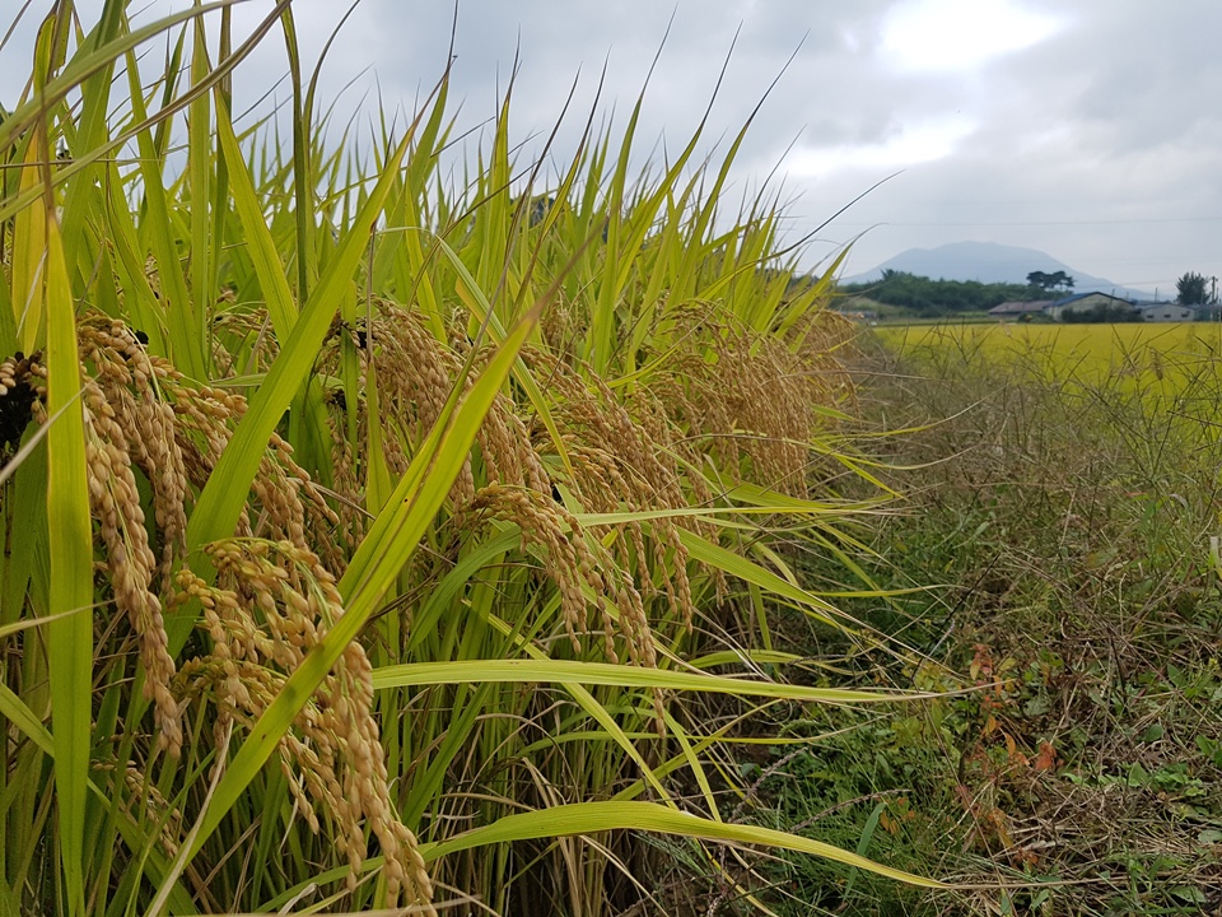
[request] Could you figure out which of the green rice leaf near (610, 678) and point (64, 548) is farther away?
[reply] green rice leaf near (610, 678)
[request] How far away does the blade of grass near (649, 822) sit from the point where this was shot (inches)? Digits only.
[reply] 24.7
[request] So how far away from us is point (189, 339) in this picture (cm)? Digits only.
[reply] 66.4
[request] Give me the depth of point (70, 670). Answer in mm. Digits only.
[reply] 511
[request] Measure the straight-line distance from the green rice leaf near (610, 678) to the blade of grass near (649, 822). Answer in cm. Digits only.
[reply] 6.9
